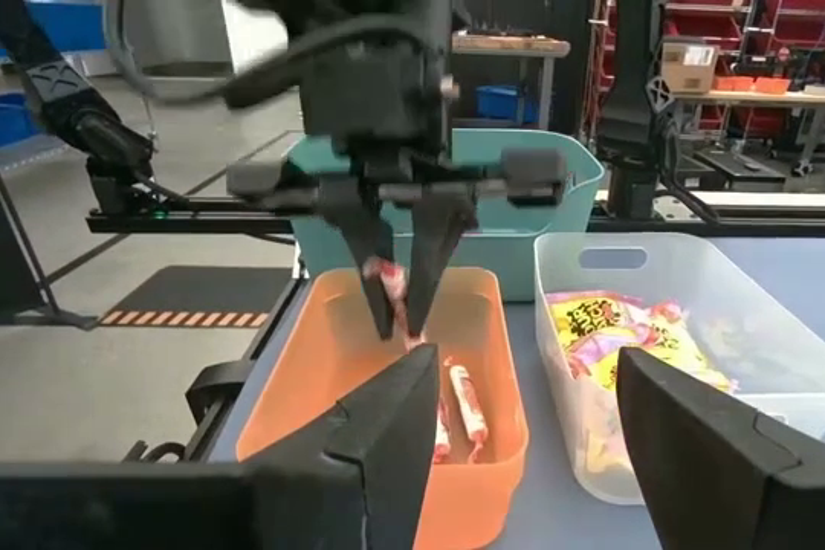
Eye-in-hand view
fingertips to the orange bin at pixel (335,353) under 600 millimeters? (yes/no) yes
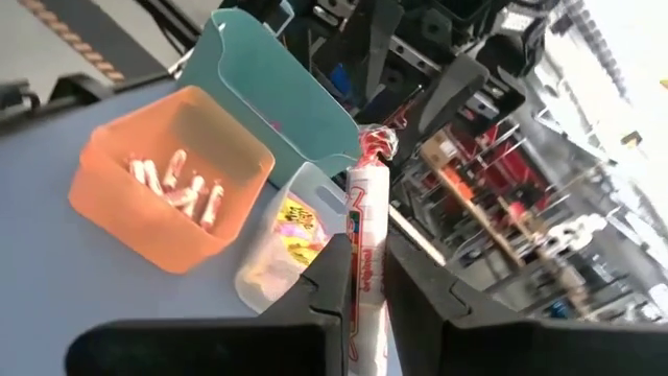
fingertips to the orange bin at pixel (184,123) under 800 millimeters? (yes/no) yes
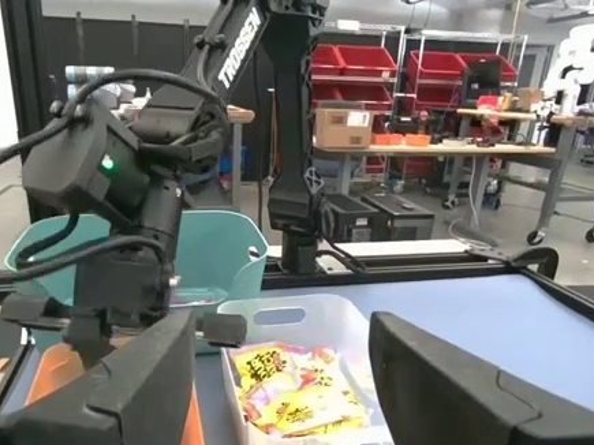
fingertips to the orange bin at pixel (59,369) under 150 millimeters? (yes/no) no
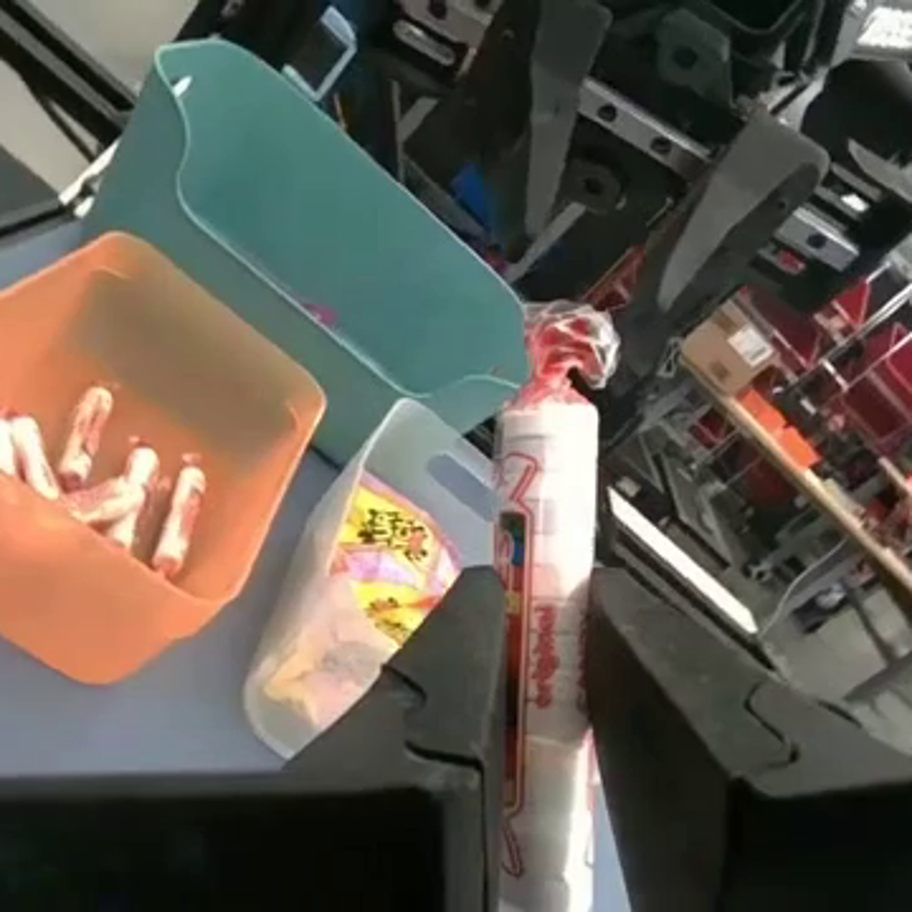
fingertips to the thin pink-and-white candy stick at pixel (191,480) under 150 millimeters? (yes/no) no
